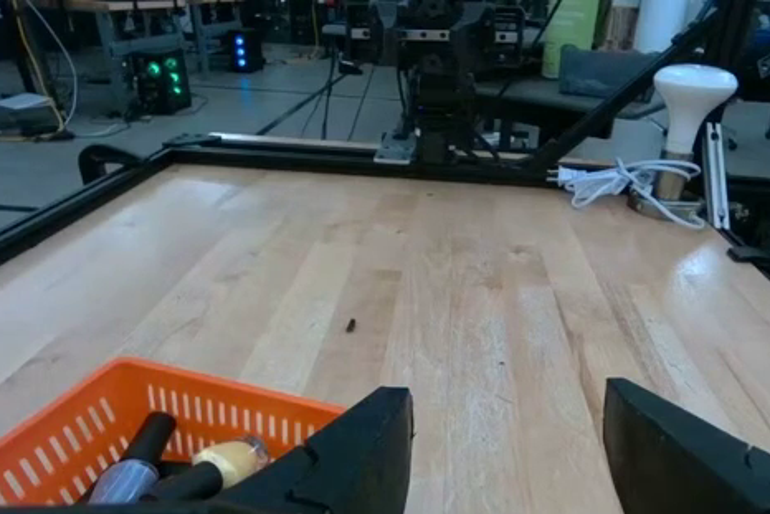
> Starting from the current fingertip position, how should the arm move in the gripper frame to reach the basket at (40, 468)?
19.6 centimeters left, 9.4 centimeters down, 9.9 centimeters forward
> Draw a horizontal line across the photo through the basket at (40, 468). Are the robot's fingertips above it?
yes
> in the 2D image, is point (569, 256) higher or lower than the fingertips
higher
